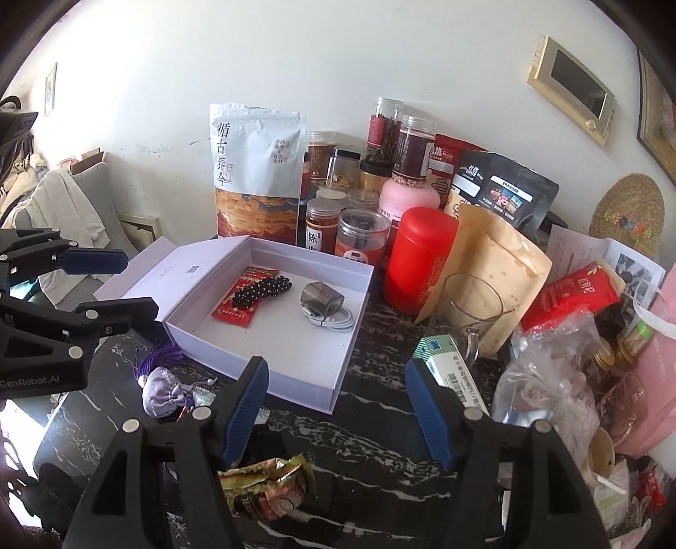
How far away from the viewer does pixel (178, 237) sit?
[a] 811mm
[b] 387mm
a
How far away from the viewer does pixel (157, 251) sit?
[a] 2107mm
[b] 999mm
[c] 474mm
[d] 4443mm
c
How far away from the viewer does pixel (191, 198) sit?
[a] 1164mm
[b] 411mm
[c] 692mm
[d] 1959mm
c
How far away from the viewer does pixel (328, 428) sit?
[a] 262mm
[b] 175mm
a
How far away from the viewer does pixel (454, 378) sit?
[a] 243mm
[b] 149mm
a
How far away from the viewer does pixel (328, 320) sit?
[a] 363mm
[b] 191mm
a
